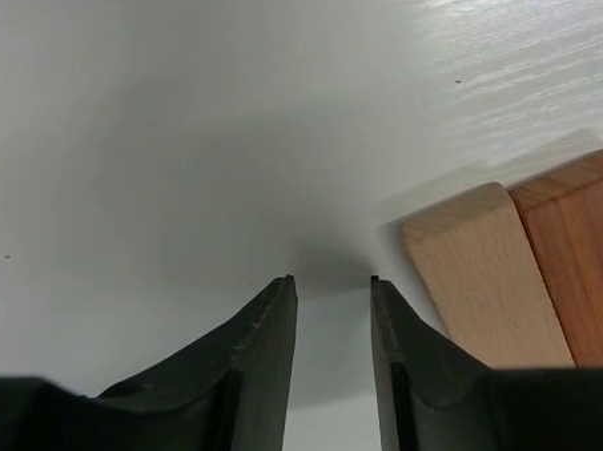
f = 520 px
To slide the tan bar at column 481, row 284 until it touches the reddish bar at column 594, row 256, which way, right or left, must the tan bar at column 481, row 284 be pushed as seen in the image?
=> Right
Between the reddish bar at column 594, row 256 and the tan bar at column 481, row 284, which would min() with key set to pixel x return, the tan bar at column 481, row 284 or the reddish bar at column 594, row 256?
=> The tan bar
